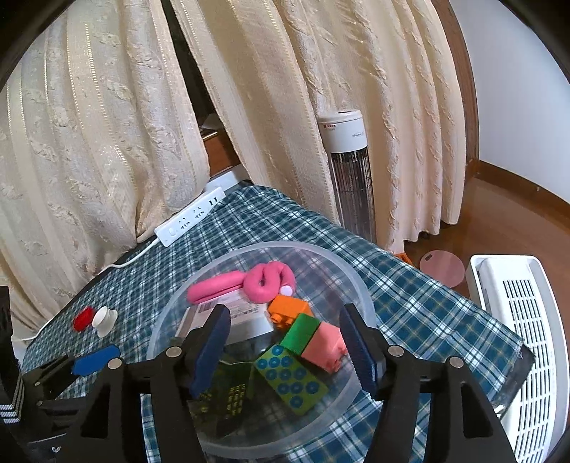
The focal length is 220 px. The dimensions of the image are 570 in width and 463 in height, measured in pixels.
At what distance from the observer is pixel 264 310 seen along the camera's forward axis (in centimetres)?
17.9

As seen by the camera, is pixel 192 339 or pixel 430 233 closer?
pixel 192 339

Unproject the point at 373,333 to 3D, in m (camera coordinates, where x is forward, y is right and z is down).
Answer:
(0.087, 0.038, 0.036)

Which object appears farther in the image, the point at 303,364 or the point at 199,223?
the point at 199,223

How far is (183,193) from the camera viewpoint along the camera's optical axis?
41.3 cm

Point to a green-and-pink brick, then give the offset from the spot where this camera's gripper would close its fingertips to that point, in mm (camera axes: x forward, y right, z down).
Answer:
(317, 340), offset (19, 21, 28)

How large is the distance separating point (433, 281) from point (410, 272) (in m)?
0.027

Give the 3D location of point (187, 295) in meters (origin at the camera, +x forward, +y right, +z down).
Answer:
(0.238, -0.117, 0.052)

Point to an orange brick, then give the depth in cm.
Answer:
(289, 310), 17.9 cm

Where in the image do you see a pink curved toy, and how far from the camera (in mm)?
[264,281], 203 mm

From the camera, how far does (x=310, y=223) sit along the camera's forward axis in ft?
1.050

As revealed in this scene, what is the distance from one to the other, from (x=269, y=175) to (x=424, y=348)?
543 millimetres

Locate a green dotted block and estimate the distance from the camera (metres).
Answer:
(289, 374), 0.149 metres

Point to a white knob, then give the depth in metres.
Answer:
(104, 319), 0.274 metres

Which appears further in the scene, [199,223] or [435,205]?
[435,205]

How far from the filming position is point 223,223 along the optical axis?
16.39 inches

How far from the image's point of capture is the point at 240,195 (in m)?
0.485

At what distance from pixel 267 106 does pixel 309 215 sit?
0.980ft

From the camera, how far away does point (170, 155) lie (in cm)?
35.1

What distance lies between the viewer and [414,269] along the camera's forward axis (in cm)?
20.5

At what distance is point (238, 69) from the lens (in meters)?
0.386

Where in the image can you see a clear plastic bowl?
(321, 255)

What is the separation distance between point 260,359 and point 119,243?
19.30 inches
